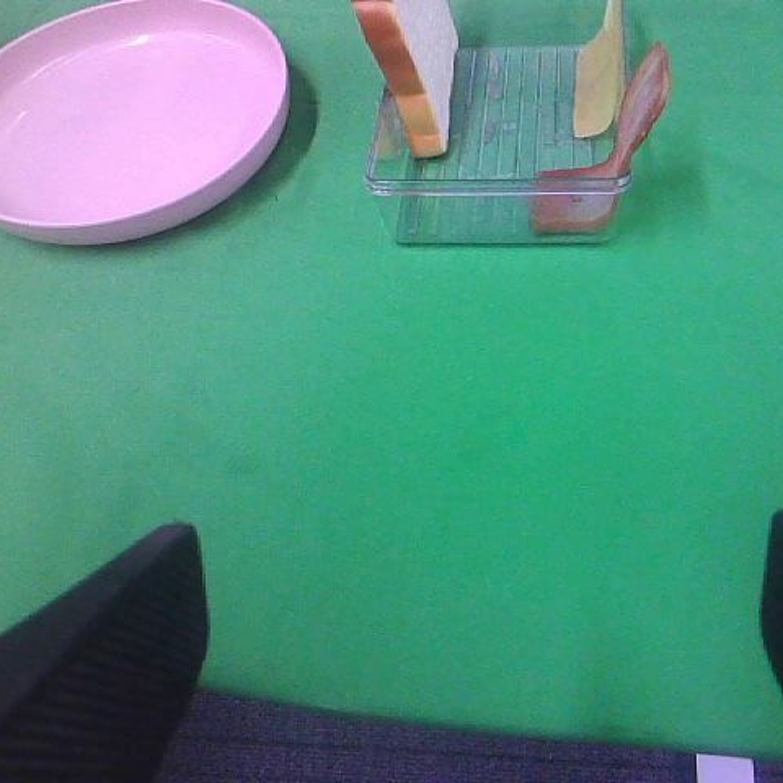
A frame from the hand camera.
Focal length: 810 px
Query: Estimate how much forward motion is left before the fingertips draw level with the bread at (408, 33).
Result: About 0.349 metres.
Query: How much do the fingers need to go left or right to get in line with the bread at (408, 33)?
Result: Looks like 0.027 metres left.
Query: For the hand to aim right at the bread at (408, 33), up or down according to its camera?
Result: It has to go up to point at the bread at (408, 33).
